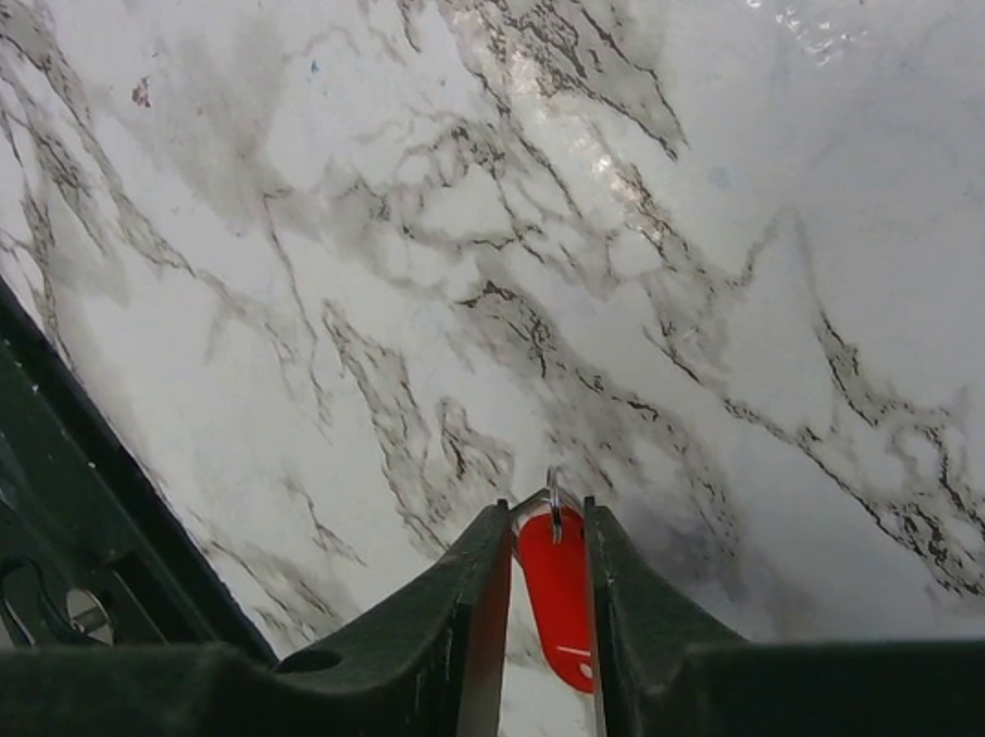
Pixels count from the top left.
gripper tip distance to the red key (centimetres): 2.4
